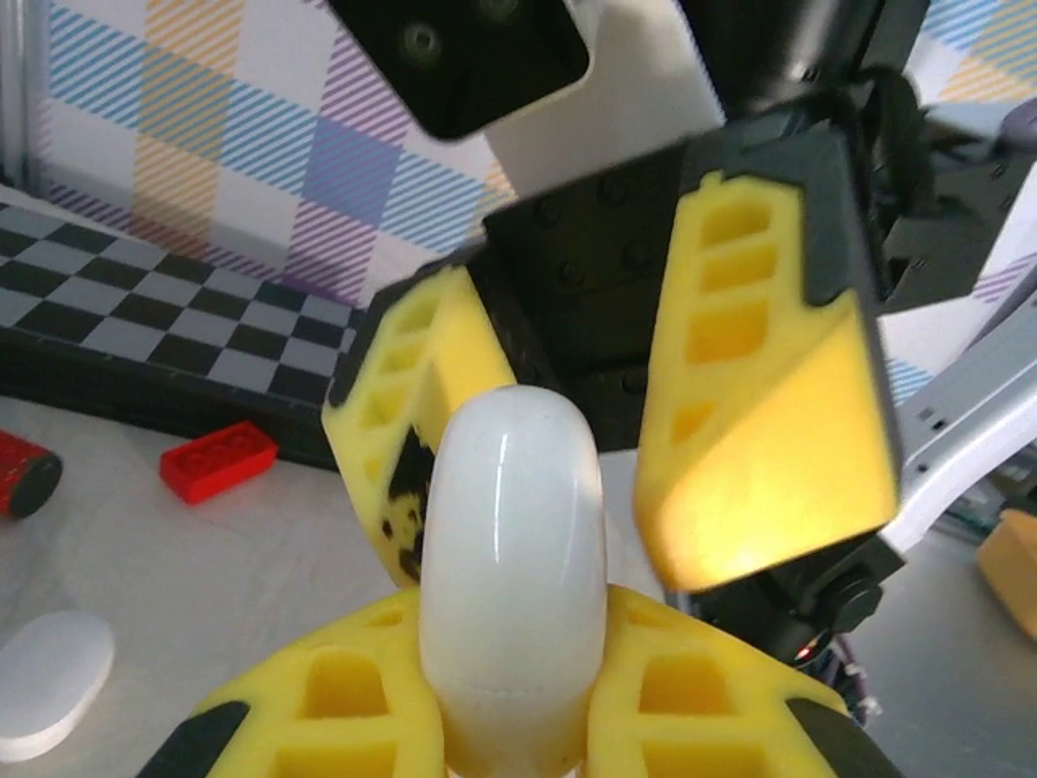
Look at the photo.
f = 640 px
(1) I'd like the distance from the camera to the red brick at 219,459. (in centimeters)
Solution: Approx. 40.2cm.
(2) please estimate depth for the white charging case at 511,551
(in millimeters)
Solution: Approx. 63mm.
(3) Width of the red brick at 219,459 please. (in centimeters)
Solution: Approx. 3.7cm.
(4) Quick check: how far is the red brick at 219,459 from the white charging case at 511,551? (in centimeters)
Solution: Approx. 38.7cm.
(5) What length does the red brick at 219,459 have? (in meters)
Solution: Approx. 0.068m.
